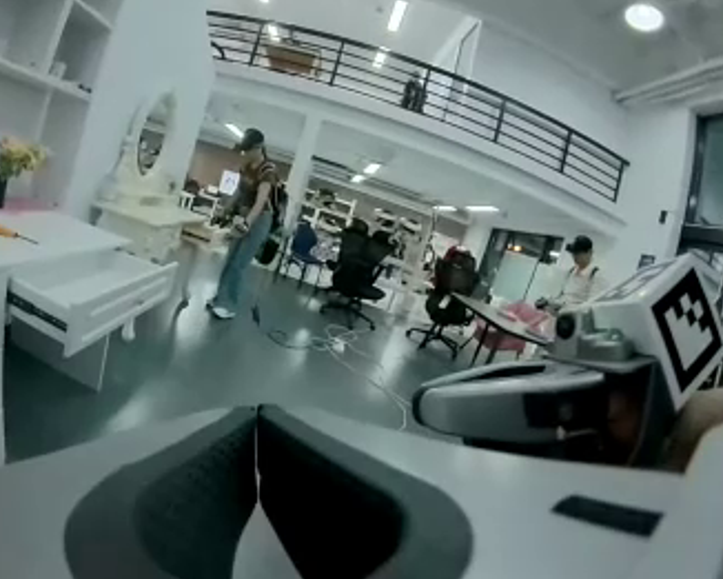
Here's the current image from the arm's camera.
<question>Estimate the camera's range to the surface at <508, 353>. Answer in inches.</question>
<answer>180.0 in or so.</answer>
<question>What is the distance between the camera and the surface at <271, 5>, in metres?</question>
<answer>4.281 m, roughly.</answer>
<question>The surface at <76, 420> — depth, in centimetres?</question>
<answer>Estimated at 100.9 cm.</answer>
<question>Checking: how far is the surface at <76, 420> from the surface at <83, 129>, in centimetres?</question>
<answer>Looks like 124.4 cm.</answer>
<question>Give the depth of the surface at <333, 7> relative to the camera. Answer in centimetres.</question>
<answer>Roughly 447.7 cm.</answer>
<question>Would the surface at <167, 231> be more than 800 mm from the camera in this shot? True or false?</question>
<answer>True</answer>
